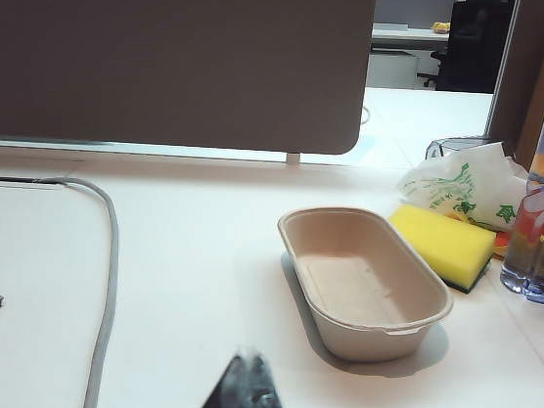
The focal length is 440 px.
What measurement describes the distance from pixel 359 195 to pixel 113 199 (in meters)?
0.33

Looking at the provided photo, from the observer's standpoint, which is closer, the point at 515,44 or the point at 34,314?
the point at 34,314

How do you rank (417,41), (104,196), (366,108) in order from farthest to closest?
(417,41) → (366,108) → (104,196)

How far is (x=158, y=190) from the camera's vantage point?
0.61m

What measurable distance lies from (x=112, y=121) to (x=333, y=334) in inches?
20.73

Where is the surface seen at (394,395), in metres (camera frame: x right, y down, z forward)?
(0.084, 0.131, 0.307)

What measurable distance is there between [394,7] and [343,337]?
3.62 meters

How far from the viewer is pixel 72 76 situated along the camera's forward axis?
0.67m

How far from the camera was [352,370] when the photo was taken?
0.33m

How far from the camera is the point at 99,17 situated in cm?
62.3

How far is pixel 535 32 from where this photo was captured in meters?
0.58

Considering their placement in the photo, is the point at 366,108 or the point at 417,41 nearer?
the point at 366,108

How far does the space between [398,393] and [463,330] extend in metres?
0.10

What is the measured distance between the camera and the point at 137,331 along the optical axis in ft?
1.18

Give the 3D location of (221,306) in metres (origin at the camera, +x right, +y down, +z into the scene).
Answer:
(-0.043, 0.089, 0.389)

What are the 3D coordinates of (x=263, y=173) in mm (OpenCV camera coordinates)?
(-13, -46, 673)

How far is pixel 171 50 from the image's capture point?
638mm

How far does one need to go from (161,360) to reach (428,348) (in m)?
0.20

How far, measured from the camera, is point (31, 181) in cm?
62.1

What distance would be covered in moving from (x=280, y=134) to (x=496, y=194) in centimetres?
33.4

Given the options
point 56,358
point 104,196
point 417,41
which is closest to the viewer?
point 56,358

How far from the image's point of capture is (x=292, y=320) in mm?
375

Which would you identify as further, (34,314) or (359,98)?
(359,98)
